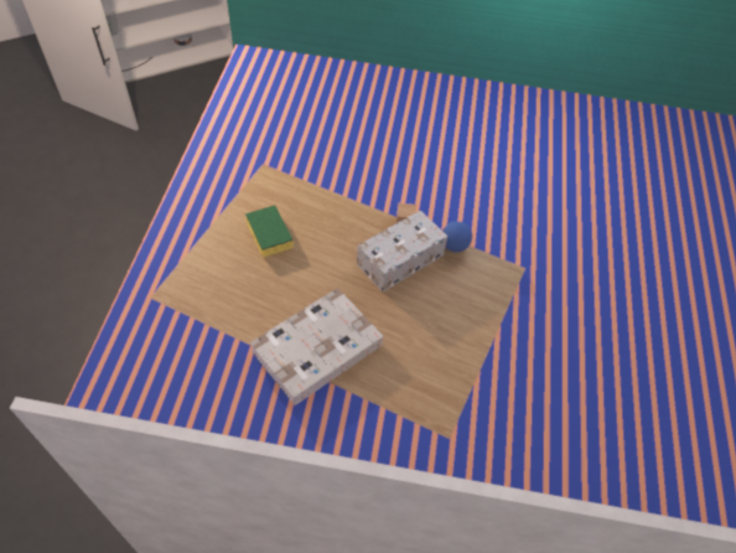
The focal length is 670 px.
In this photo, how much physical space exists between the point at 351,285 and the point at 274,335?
0.678 ft

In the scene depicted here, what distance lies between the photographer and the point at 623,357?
131.7 cm

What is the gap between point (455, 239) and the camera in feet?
4.61

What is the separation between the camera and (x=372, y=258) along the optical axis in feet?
4.43

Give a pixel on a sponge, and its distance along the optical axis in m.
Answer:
(269, 231), 1.425 m

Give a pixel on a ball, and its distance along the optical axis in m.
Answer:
[457,236], 1.403 m

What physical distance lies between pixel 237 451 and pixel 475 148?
3.180 feet

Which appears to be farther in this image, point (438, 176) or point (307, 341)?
point (438, 176)

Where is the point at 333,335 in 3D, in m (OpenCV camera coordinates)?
(-0.065, 0.112, 1.276)

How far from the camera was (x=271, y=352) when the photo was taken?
124.8cm

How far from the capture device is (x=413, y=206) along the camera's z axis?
4.834 ft

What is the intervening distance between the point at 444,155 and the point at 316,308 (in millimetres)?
555

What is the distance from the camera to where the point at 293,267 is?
4.623ft

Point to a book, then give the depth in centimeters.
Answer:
(316, 345), 126.2 centimeters

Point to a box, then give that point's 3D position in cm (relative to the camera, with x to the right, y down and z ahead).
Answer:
(400, 251), at (6.7, -5.1, 136.5)

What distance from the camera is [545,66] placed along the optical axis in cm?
174.8

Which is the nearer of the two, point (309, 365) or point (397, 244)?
point (309, 365)

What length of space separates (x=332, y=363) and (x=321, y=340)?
55 millimetres

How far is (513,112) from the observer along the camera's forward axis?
173.8 centimetres

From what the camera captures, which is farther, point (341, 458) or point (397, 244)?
point (397, 244)

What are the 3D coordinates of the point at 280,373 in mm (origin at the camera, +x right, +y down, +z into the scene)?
(-159, 177, 1223)
